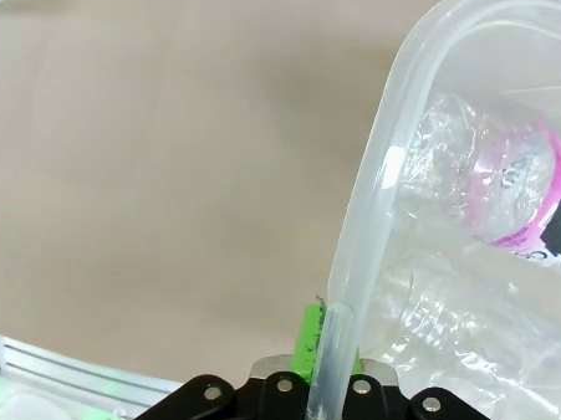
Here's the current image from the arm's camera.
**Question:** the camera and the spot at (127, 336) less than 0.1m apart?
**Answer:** no

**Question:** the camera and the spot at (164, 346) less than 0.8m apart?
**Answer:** yes

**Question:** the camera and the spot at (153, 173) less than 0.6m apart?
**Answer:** yes

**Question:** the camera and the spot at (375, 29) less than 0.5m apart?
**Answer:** yes

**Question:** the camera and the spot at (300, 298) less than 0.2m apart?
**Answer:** no

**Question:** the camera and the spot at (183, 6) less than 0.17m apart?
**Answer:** no

